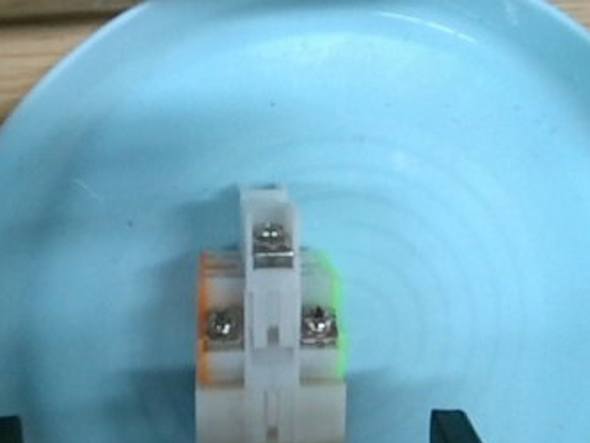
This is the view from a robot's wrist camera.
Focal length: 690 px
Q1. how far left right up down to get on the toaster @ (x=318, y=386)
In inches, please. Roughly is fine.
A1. I can't spot any toaster.

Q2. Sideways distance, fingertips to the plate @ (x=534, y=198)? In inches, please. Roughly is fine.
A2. Right 3 inches.

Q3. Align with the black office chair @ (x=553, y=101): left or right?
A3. I can't tell, because I don't see any black office chair.

